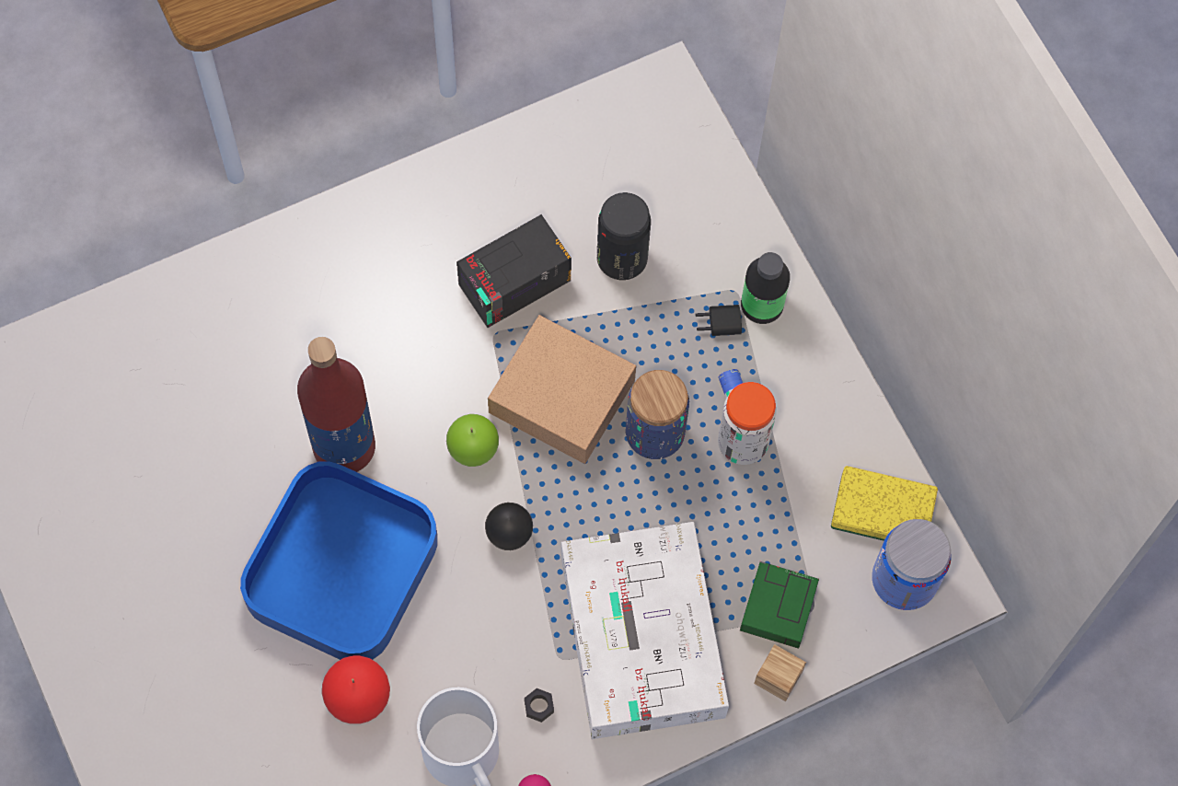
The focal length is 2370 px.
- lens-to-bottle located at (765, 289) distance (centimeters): 283
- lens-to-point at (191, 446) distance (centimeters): 284
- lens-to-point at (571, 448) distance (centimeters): 282
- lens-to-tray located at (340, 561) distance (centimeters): 279
